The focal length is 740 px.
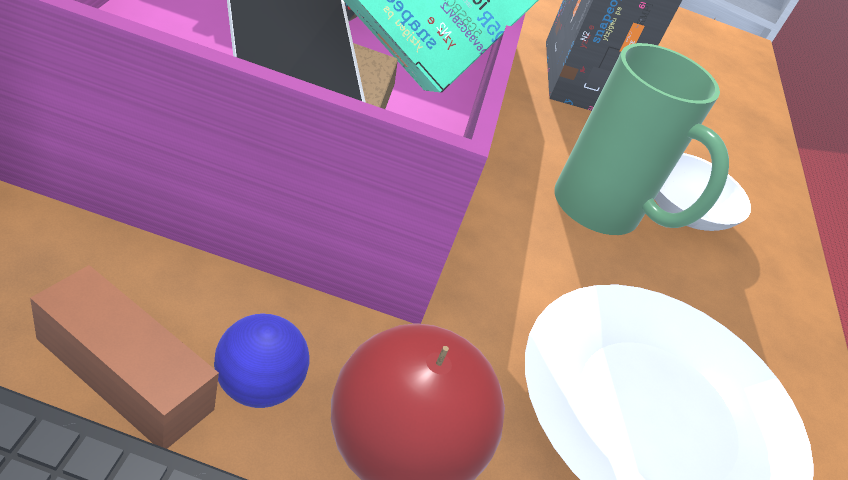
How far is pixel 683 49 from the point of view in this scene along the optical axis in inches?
30.23

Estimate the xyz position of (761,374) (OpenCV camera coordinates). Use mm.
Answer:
(196, 78, 433)

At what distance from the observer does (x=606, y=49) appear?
0.589m

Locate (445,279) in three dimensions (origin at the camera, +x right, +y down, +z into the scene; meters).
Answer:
(0.013, 0.023, 0.441)

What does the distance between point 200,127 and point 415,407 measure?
0.169 meters

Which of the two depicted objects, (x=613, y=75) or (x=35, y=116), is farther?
(x=613, y=75)

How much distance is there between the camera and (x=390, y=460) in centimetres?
29.4

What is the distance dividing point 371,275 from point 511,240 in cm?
12.4

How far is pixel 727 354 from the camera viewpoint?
0.440 metres

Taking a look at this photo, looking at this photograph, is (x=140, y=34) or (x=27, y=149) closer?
(x=140, y=34)

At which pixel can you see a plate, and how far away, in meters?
(658, 392), 0.415 meters

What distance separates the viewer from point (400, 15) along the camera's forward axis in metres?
0.418

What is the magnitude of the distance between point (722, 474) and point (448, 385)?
180 mm

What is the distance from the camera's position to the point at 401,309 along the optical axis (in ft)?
1.329

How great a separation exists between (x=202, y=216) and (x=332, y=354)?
0.100 meters

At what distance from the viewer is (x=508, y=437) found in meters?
0.373

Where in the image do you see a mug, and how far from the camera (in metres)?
[642,143], 0.460 metres

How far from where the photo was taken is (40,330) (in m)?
0.336
